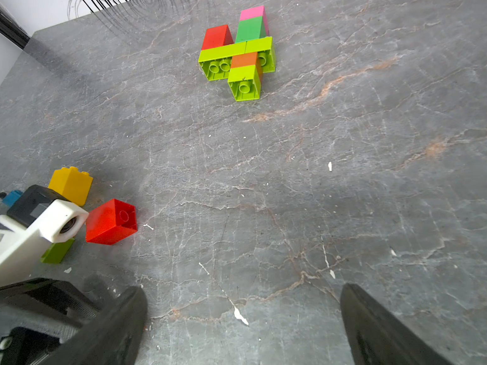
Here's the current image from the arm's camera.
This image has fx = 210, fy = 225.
Input: Starting above the long lime green brick @ (260, 46), does the gripper need to move right in the image to reach the yellow brick @ (69, 182)?
Output: no
Input: As a diptych made by cutting this image in two, which panel omits the yellow brick @ (69, 182), left or right?
Output: right
